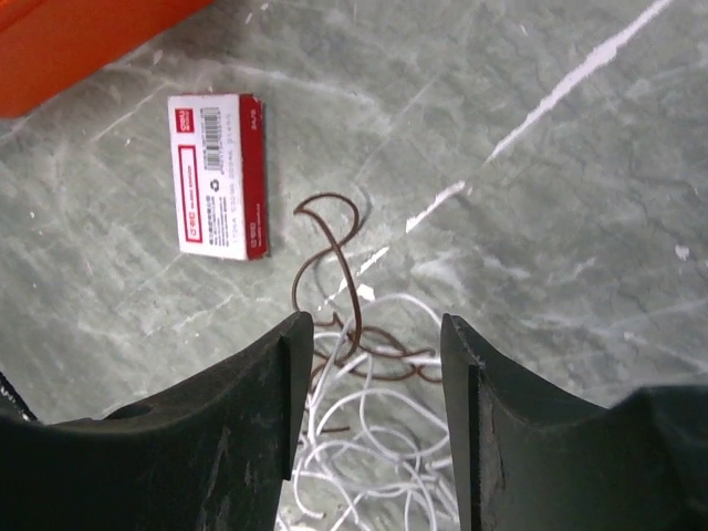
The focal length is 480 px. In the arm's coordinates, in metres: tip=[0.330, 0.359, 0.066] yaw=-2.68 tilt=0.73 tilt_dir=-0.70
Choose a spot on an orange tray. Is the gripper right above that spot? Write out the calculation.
Orange tray: pixel (3, 54)
Spot straight below the gripper: (426, 281)
Offset right in the picture ≈ -0.169 m
Offset up in the picture ≈ 0.093 m
Picture right, in the arm's axes = (cos(yaw), sin(yaw)) = (cos(-2.68), sin(-2.68)) = (-0.895, -0.445)
Picture up, in the arm's axes = (-sin(yaw), cos(yaw)) = (0.445, -0.895)
Move = offset right * picture right + offset up * picture up = -0.169 * (-0.895, -0.445) + 0.093 * (0.445, -0.895) = (0.193, -0.008) m
Goal = tip + move = (0.330, 0.359) + (0.193, -0.008) = (0.523, 0.351) m
Distance to move = sqrt(0.193^2 + (-0.008)^2) = 0.193 m
Lined up (within 0.02 m)? 0.193 >= 0.02, so no
